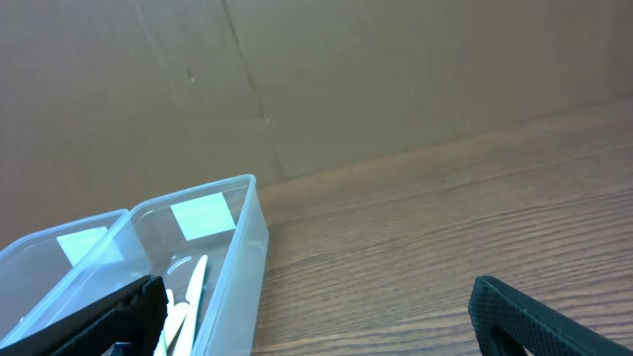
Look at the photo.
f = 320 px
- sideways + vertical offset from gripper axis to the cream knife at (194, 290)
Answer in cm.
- 15.4 cm left / 22.9 cm down
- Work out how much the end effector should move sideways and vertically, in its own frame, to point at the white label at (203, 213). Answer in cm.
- 16.5 cm left / 17.3 cm down
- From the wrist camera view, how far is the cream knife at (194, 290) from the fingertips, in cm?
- 36.4 cm
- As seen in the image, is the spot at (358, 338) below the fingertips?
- yes
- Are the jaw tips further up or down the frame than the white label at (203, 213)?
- down
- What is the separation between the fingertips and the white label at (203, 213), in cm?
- 41.1 cm
